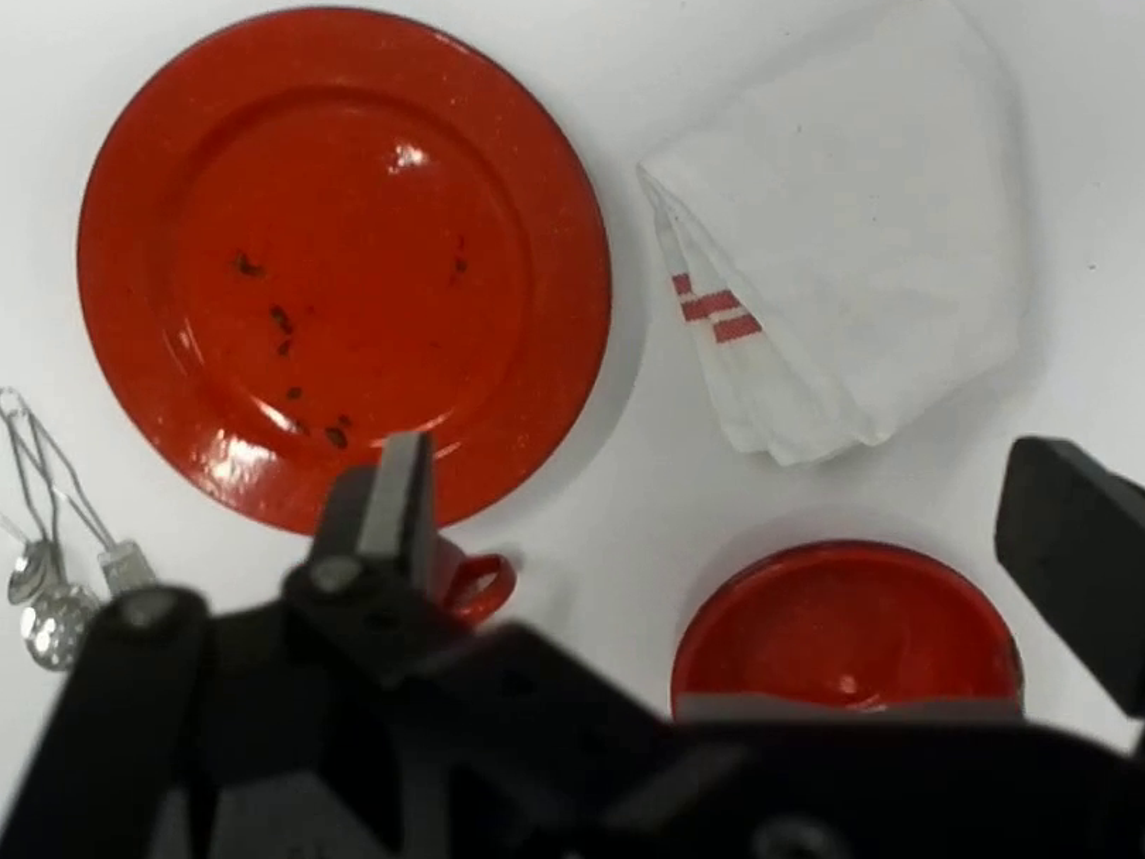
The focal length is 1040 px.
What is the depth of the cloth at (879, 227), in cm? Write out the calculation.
True span ≈ 16.9 cm
Edge pixels: (694, 337), (1014, 148)
Apparent span = √((1014 - 694)² + (337 - 148)²) = 372 px
Depth = focal length · true span / apparent span = 1040 · 16.9 / 372 = 47.2 cm
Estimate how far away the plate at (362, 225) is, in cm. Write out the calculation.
True span ≈ 26.4 cm
Edge pixels: (78, 284), (609, 253)
Apparent span = √((609 - 78)² + (284 - 253)²) = 532 px
Depth = focal length · true span / apparent span = 1040 · 26.4 / 532 = 51.6 cm
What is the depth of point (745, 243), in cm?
49.9
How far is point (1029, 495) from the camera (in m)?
0.156
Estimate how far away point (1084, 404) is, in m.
0.508
